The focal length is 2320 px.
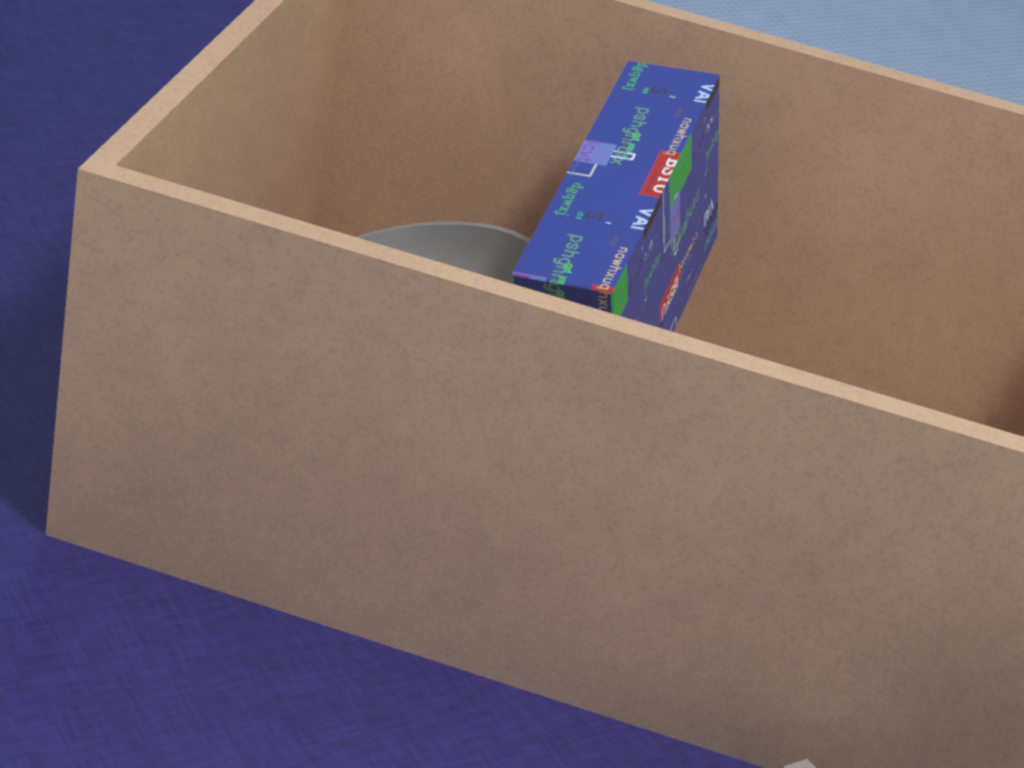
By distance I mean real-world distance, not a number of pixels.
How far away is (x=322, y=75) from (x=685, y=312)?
21.3cm

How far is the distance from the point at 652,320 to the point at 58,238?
1.049ft

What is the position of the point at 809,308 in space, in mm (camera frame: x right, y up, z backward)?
(145, 37, -1129)

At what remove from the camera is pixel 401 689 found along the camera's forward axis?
904 millimetres

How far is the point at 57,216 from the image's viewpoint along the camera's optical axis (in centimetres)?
115.9

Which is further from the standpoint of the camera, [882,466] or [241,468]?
[241,468]

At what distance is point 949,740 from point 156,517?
0.321 m

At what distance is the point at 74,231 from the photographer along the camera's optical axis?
869 mm

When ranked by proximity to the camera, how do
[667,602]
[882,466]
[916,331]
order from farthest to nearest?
[916,331], [667,602], [882,466]

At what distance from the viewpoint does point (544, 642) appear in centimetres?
90.3

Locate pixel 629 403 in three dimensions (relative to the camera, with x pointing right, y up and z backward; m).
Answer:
(0.043, -0.007, -0.840)

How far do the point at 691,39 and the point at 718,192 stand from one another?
0.256 ft

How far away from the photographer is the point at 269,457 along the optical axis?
0.896 metres

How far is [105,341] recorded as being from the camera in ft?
2.919

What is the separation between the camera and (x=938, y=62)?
3.698 metres

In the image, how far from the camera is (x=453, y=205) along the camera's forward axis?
115.4 centimetres

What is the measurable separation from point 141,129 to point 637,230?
20.8 cm

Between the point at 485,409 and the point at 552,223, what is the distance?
0.430 feet

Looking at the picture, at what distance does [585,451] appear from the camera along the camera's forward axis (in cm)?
85.5

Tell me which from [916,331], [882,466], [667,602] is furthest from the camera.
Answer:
[916,331]

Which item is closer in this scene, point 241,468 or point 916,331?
point 241,468

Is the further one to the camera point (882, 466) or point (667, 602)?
point (667, 602)

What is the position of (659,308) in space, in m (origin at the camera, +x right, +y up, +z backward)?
(0.064, 0.033, -1.010)
